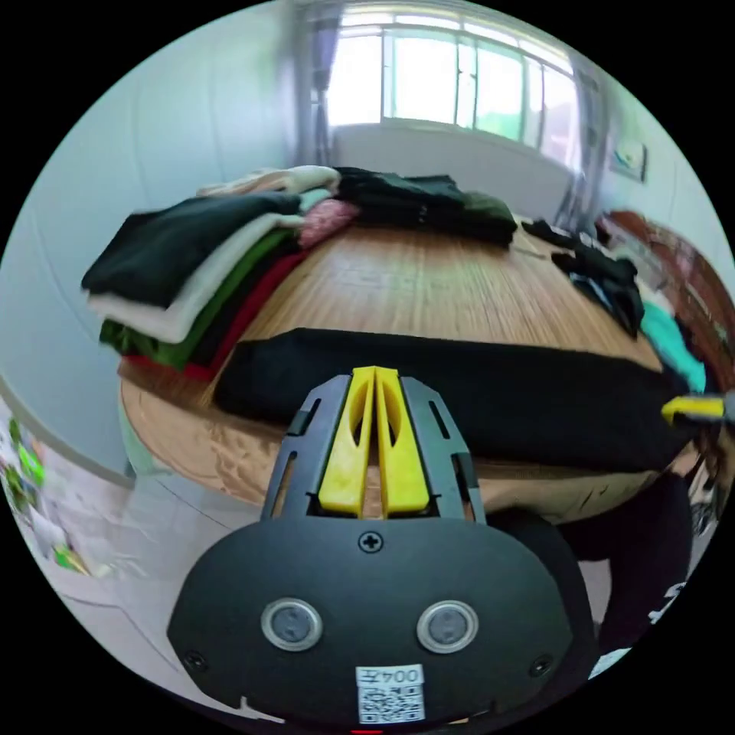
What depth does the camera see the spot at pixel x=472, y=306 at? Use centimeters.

40.0cm

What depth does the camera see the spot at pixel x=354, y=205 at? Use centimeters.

68.0cm

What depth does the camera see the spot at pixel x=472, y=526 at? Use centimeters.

4.7cm

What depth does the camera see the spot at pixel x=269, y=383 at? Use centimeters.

27.6cm

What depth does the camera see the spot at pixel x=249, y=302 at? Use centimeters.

37.5cm

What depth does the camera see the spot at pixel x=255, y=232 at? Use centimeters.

29.6cm

